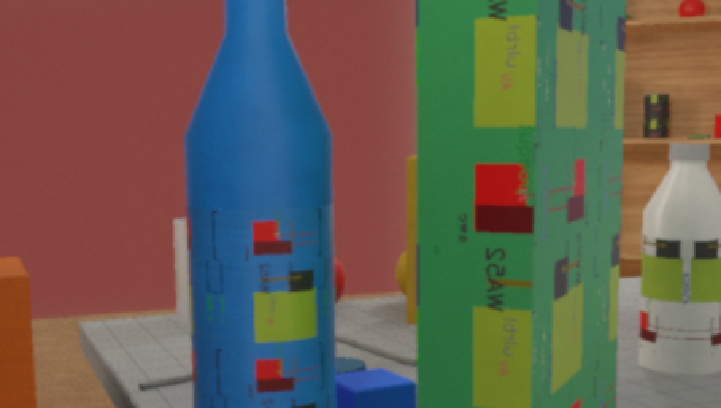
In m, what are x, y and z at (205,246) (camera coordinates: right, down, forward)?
(-0.077, 0.021, 0.477)

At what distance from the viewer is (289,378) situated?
47.6 centimetres

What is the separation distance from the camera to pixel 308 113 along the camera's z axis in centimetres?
48.1

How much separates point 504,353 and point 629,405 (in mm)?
274

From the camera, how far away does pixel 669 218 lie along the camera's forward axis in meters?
0.734

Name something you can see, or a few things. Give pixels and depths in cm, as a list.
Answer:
- bottle (261,243): 46.8 cm
- box (515,202): 41.0 cm

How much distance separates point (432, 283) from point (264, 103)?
0.400ft

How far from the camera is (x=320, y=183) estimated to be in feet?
1.586

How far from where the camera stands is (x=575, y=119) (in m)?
0.466

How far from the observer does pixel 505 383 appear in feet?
1.369

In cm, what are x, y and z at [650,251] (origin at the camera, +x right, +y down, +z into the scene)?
(22.7, 3.7, 75.0)

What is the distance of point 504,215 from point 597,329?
0.147 metres

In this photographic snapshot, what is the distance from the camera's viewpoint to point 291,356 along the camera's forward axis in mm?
476

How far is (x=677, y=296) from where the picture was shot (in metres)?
0.733
